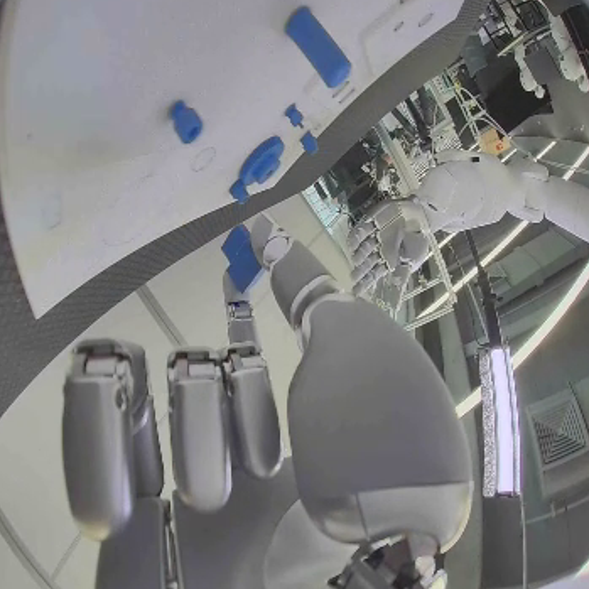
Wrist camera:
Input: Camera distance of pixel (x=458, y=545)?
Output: roughly 117.8 cm
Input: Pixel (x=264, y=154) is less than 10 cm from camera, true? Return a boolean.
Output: false
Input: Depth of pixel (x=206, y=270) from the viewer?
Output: roughly 121.6 cm
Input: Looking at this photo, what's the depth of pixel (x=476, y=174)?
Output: roughly 27.2 cm
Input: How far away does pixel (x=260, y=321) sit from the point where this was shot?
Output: roughly 139.6 cm
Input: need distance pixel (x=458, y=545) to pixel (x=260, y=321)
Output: roughly 229.2 cm
